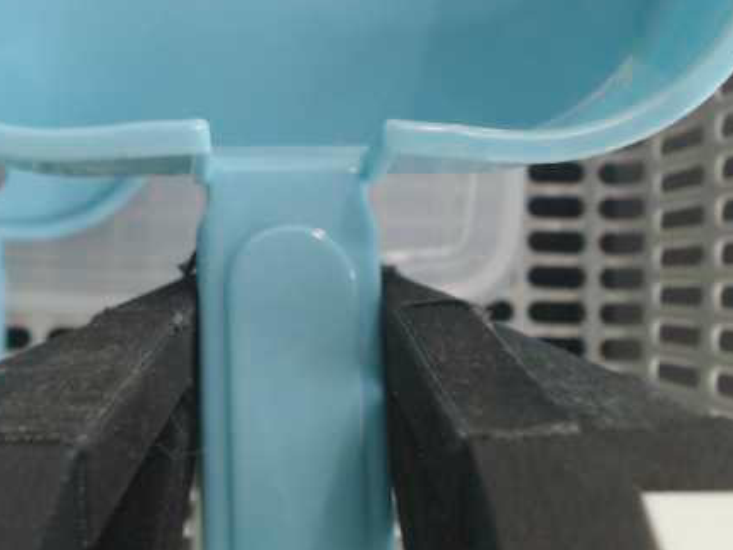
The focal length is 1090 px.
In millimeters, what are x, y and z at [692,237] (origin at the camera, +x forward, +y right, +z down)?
(395, 117, -14)

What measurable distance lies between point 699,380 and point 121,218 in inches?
8.11

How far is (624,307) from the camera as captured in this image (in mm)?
432

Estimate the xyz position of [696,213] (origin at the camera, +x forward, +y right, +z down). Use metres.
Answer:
(0.397, 0.119, -0.022)

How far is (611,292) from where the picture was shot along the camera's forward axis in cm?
43.2

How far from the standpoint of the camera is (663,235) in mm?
412

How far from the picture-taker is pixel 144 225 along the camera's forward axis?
1.136ft

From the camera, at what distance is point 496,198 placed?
35.9 centimetres

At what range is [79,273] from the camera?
0.342 meters

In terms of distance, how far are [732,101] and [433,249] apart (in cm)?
11.8

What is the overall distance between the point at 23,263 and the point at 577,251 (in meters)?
0.217

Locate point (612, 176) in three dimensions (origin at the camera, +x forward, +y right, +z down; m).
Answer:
(0.442, 0.099, -0.040)

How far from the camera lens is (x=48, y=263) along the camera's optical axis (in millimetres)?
341

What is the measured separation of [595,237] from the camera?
0.434 metres

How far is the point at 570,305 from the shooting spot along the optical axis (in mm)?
436
